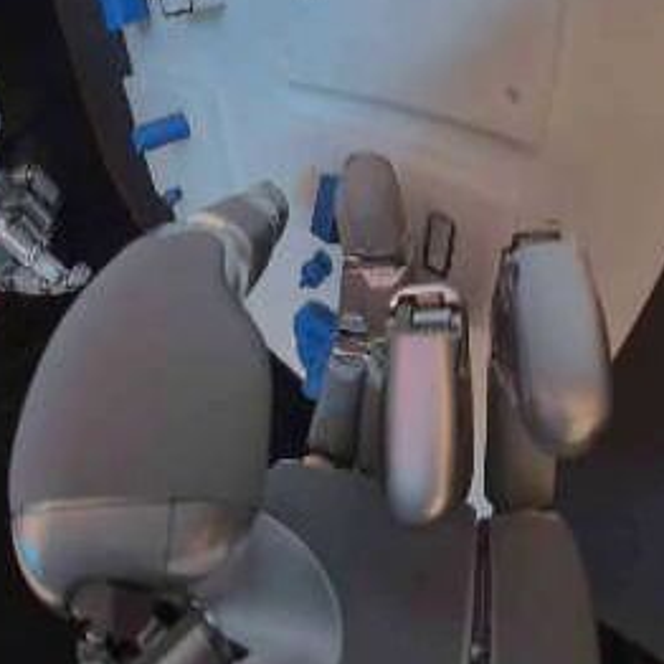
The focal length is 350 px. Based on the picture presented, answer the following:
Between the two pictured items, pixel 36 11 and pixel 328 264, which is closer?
pixel 328 264

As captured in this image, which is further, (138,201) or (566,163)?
(138,201)

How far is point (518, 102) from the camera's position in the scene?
0.266 ft

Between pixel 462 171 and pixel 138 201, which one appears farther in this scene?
pixel 138 201

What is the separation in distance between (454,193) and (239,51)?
12.3 centimetres

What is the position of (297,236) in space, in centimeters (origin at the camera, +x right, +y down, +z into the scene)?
(-2.0, -4.5, 20.4)

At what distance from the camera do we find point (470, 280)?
129mm

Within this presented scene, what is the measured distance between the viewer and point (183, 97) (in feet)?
0.66

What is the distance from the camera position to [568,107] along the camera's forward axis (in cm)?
7.7

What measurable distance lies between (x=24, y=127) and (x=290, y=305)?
61.6 centimetres

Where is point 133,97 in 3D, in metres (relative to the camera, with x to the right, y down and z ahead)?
(-0.177, -0.165, 0.247)

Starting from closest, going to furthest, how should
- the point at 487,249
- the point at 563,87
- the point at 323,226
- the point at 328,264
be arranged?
1. the point at 563,87
2. the point at 487,249
3. the point at 323,226
4. the point at 328,264

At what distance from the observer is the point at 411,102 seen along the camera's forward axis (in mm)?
103

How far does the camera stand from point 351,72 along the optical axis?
11.1 centimetres

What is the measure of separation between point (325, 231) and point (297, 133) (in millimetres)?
41

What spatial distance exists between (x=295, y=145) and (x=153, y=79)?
0.16 metres

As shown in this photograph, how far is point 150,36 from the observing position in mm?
196

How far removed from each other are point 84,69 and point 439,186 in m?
0.54

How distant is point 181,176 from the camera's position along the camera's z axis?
25.2 cm

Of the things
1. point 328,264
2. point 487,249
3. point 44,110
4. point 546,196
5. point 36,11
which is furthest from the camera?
point 44,110

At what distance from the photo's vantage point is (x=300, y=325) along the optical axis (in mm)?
235

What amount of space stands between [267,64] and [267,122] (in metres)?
0.03

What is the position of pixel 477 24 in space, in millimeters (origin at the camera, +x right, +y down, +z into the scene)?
(43, -66, 76)
